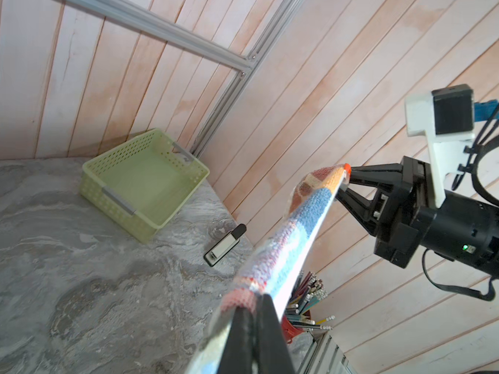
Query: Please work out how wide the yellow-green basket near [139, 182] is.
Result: 0.230 metres, roughly.
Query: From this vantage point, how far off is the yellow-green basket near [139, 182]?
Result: I'd say 0.683 metres.
